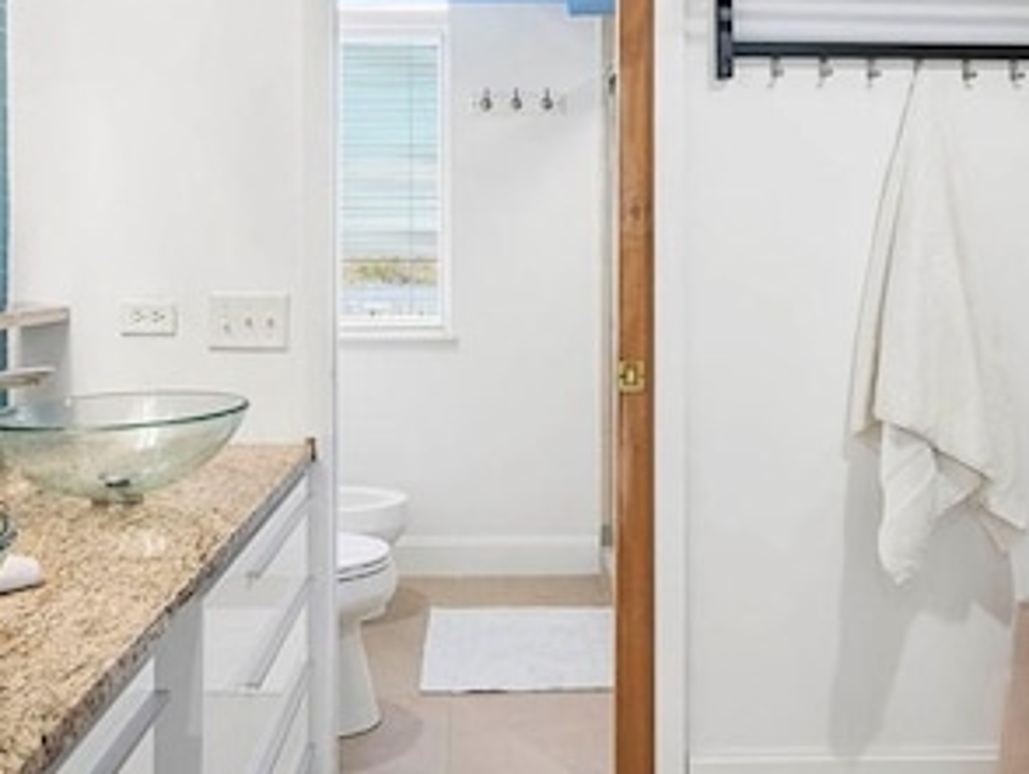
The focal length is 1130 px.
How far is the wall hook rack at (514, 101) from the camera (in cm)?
416.8
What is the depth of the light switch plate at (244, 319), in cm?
231.8
